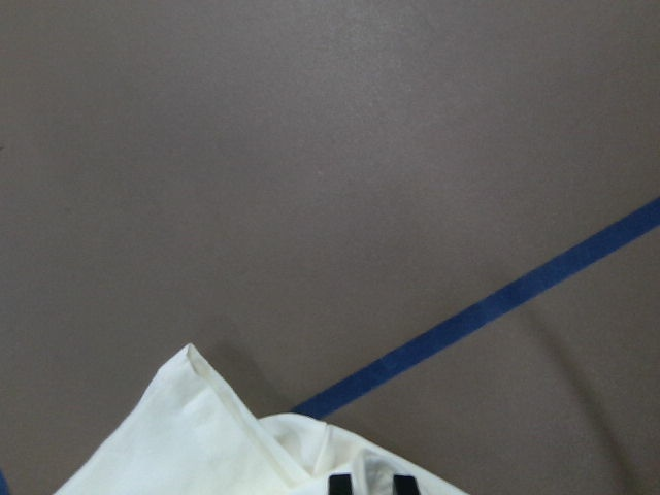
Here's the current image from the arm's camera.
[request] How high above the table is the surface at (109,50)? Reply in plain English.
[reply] It's 0 millimetres up.
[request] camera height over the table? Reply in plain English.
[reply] It's 212 millimetres up.
